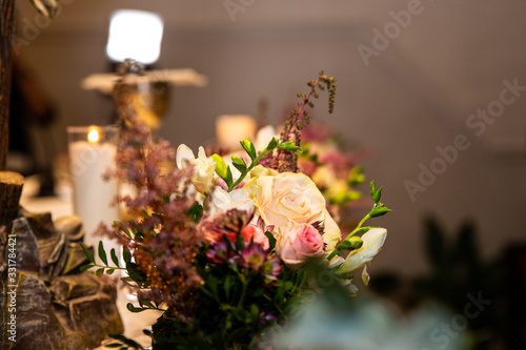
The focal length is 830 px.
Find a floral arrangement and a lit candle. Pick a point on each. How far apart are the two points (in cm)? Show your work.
Floral arrangement: at (228, 235), depth ≈ 65.8 cm
Lit candle: at (92, 180), depth ≈ 107.6 cm
Gap across the image ≈ 19.9 cm
Depth gap = 107.6 − 65.8 = 41.8 cm
Total distance = √(gap across the image² + depth gap²) = √(19.9² + 41.8²) = 46.3 cm
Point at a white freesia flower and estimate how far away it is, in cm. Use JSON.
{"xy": [364, 250], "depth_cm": 69.6}
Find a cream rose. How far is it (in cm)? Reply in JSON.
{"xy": [292, 203], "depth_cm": 70.0}
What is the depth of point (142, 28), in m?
1.583
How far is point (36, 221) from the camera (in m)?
0.825
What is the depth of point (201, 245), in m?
0.661
